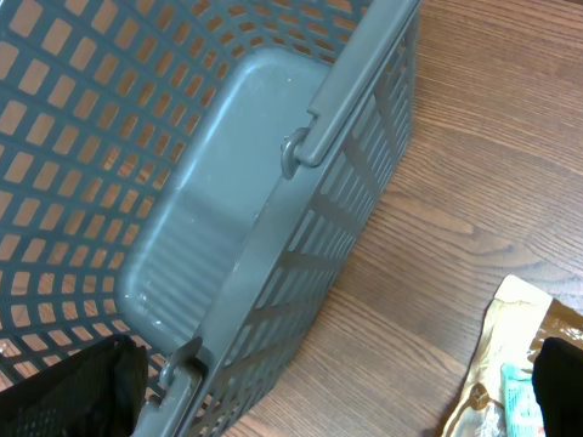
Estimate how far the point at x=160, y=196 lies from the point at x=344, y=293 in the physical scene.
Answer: approximately 24.3 centimeters
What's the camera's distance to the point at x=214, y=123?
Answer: approximately 48.1 centimeters
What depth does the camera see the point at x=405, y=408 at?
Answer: approximately 37.1 centimeters
